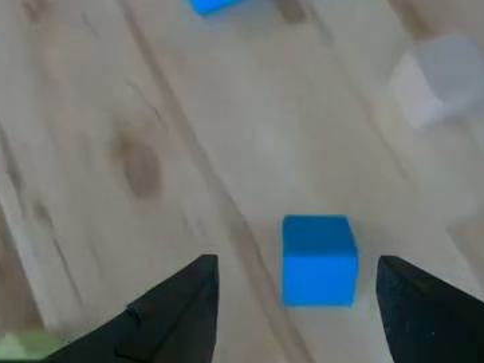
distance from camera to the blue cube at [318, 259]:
17.9 centimeters
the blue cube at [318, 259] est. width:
3.1 centimeters
